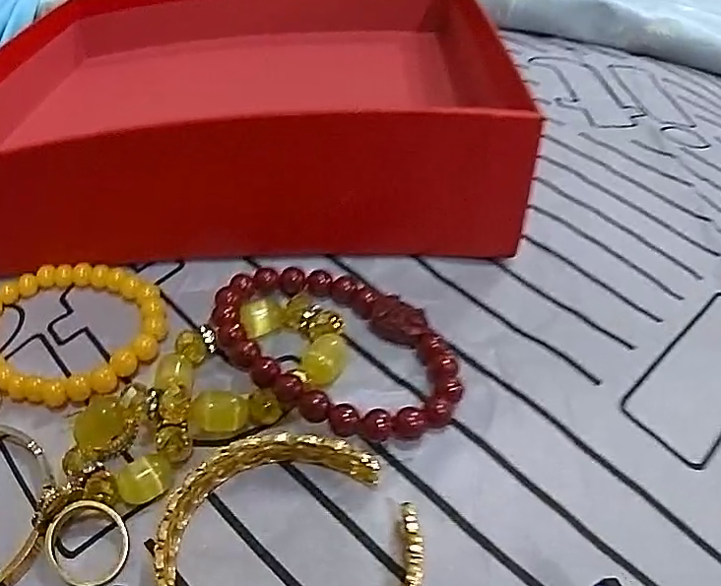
Question: For the open gold cuff near (287, 556) and the empty red box near (206, 182), which is farther from the camera?
Answer: the empty red box

Question: For the surface at (283, 327) and the surface at (484, 499), which is farther from the camera?
Answer: the surface at (283, 327)

Question: For the surface at (316, 409) and the surface at (644, 282), which is farther from the camera?
Answer: the surface at (644, 282)

